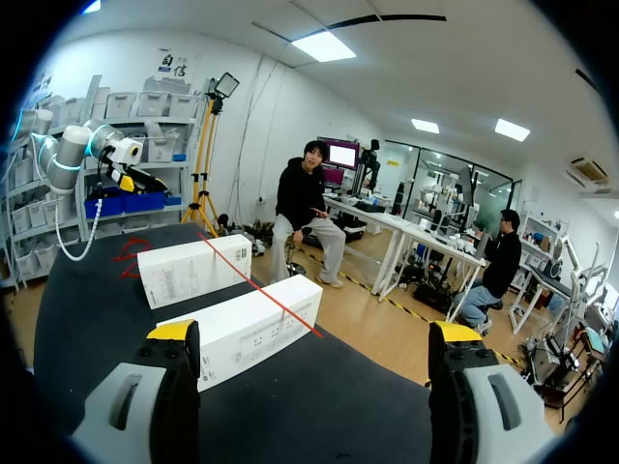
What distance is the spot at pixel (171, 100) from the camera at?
about 120 cm
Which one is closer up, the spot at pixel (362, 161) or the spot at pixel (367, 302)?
the spot at pixel (367, 302)
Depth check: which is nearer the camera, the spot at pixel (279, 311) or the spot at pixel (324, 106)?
the spot at pixel (279, 311)
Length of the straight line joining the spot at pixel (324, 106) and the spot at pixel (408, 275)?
about 327 cm
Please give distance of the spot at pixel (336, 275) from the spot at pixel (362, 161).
about 201 cm
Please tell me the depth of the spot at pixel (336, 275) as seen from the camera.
about 193 cm
